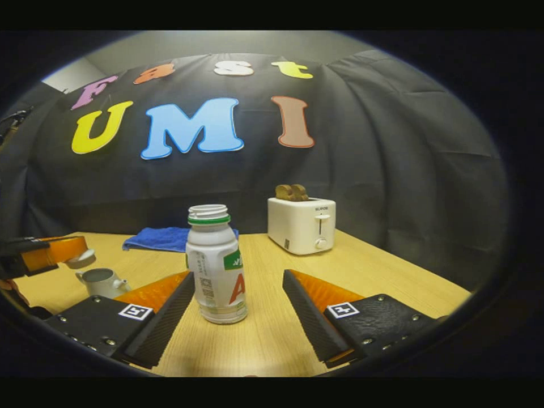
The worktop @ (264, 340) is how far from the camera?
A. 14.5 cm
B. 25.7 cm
A
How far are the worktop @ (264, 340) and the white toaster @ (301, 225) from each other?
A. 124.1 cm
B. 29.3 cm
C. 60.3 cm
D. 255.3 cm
B
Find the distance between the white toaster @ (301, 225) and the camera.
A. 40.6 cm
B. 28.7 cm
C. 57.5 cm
A
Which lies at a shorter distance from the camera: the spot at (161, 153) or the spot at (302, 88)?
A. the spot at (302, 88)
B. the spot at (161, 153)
B
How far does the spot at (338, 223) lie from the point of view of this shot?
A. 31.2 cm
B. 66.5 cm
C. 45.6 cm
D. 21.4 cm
B
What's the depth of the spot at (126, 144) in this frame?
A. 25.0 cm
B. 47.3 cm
B
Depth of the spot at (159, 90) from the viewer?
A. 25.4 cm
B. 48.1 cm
B
